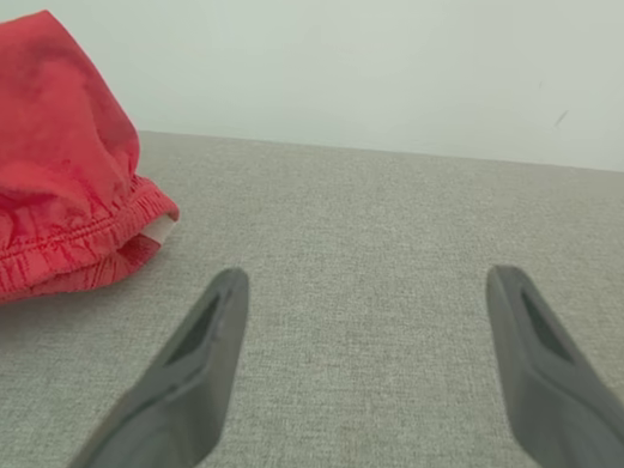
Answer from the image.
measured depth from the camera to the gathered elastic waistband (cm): 23.6
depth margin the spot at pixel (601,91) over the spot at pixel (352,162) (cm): 17.4
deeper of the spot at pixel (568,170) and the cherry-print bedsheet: no cherry-print bedsheet in this image
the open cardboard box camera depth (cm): no open cardboard box in view
